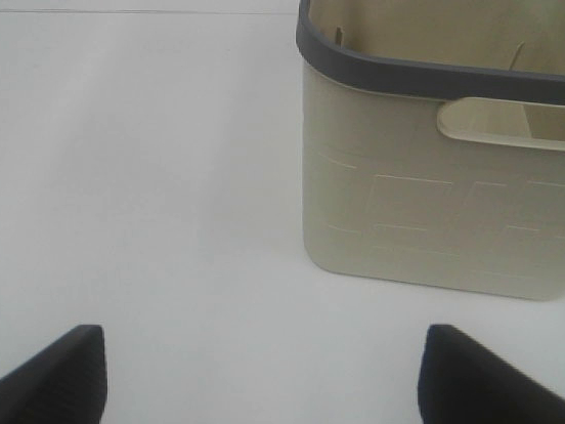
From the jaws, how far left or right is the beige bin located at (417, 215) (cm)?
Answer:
It's 11 cm to the right.
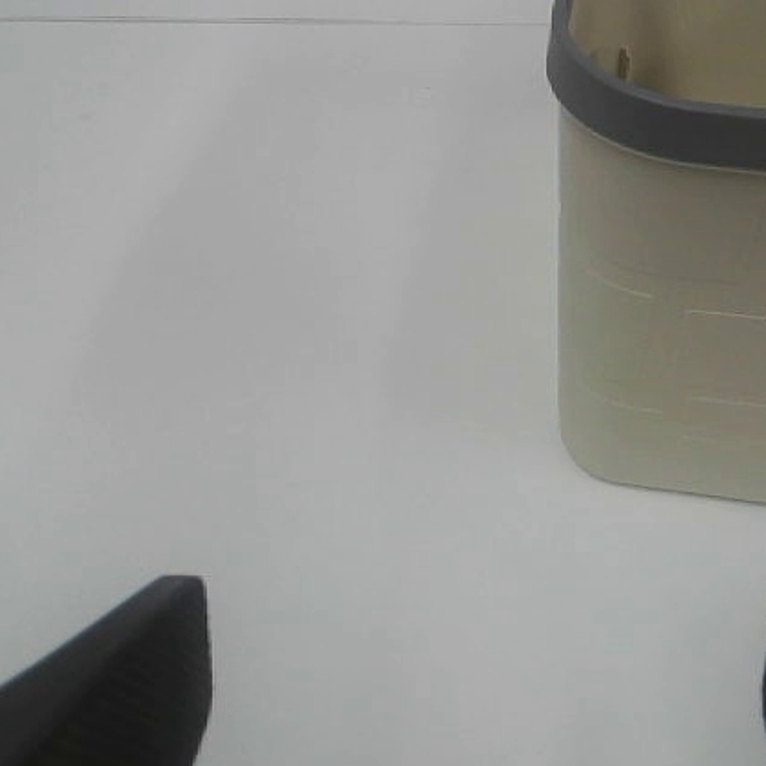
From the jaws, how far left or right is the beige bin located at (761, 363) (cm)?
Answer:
It's 10 cm to the right.
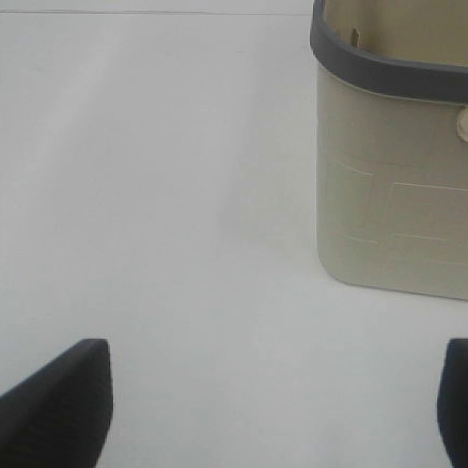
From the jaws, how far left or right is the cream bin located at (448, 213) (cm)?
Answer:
It's 11 cm to the right.
